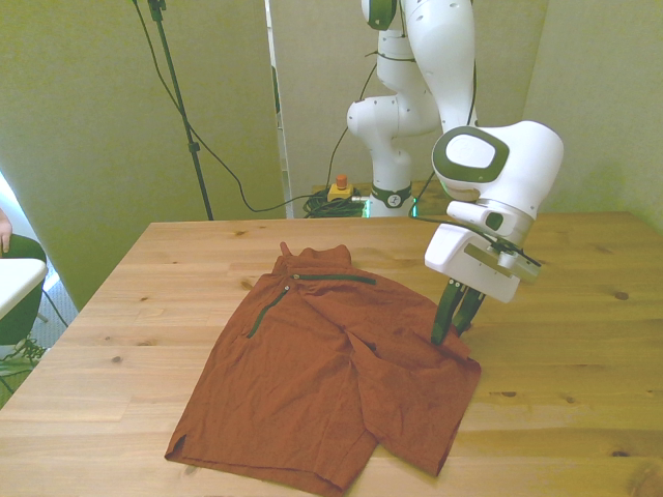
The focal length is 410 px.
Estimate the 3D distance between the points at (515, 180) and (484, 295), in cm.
17.7
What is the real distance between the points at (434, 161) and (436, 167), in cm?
1.0
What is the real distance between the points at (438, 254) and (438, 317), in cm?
11.1
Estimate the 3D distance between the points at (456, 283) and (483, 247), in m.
0.063
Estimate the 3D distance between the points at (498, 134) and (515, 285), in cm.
23.7
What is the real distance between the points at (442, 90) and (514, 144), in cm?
19.9
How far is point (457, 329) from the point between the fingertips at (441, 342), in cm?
3.0
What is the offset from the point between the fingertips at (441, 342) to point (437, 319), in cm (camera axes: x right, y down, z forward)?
-1.0, -3.7, -1.3
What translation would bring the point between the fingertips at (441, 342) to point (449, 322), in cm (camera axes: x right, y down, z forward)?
0.5, -3.4, -2.2
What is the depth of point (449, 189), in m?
0.654
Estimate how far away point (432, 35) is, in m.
0.643
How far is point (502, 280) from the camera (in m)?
0.623
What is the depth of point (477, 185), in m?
0.595
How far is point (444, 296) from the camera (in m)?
0.598
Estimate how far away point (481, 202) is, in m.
0.591
